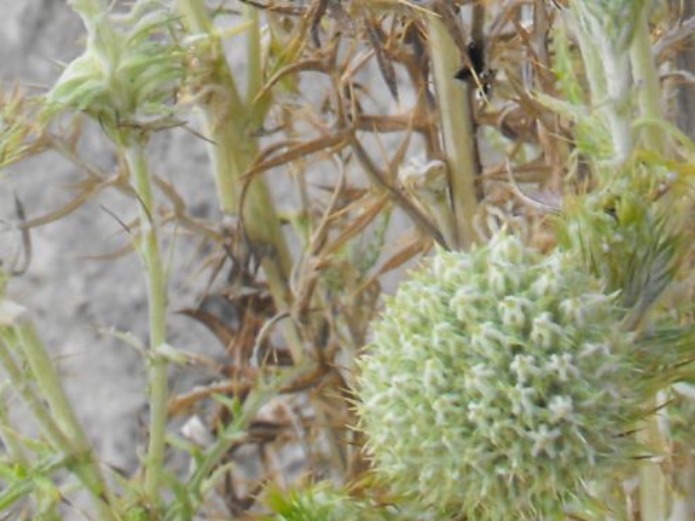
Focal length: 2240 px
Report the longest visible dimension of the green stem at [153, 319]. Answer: ~6.3 cm.
